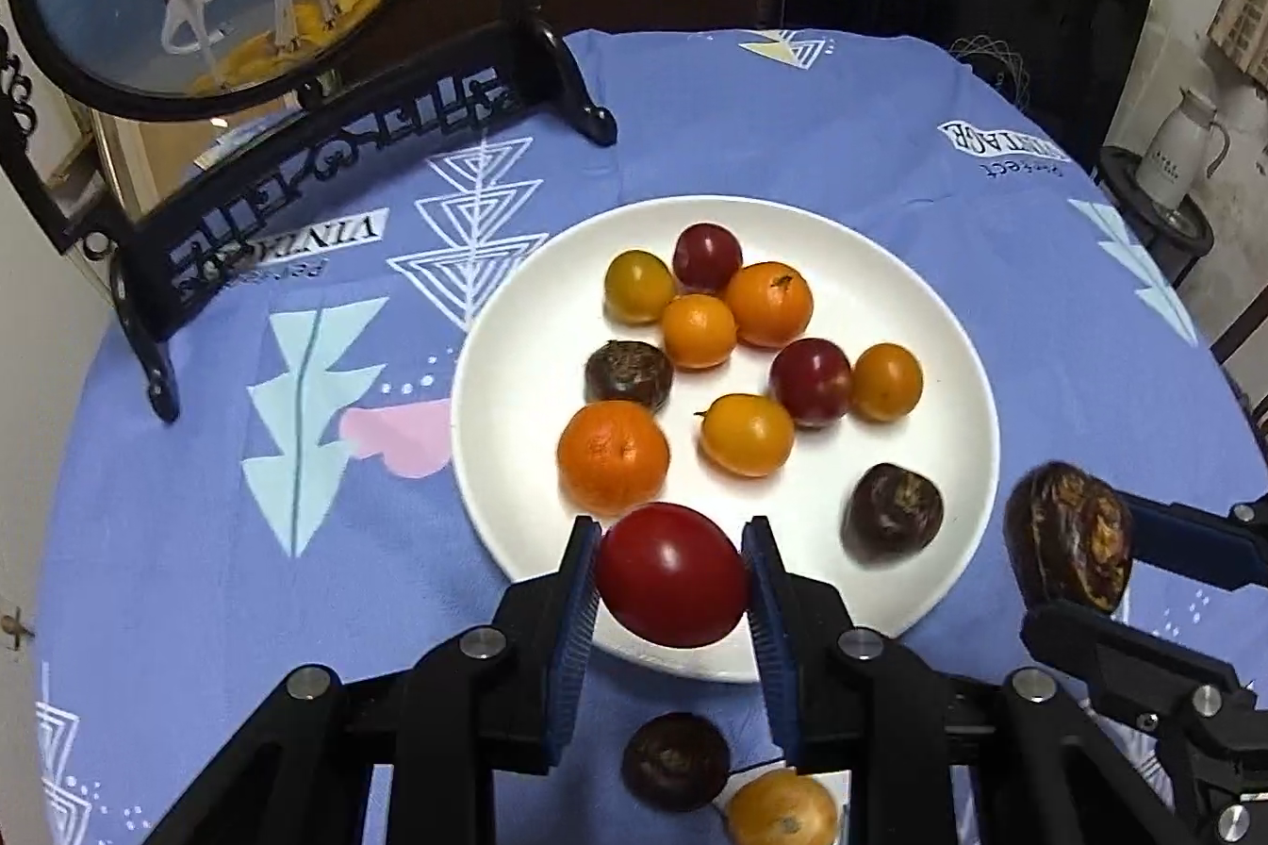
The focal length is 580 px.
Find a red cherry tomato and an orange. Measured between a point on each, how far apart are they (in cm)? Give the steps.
Red cherry tomato: pixel (668, 573), depth ≈ 10.1 cm
Orange: pixel (611, 450), depth ≈ 22.1 cm
Offset across the image ≈ 2.4 cm
Depth offset = 22.1 - 10.1 = 12.0 cm
Total distance = √(offset across the image² + depth offset²) = √(2.4² + 12.0²) = 12.2 cm
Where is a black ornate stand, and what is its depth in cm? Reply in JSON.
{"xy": [512, 67], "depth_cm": 38.7}
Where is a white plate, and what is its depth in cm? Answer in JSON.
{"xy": [517, 390], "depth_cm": 26.9}
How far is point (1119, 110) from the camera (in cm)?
106.1
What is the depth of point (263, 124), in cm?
45.7
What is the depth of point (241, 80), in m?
0.245
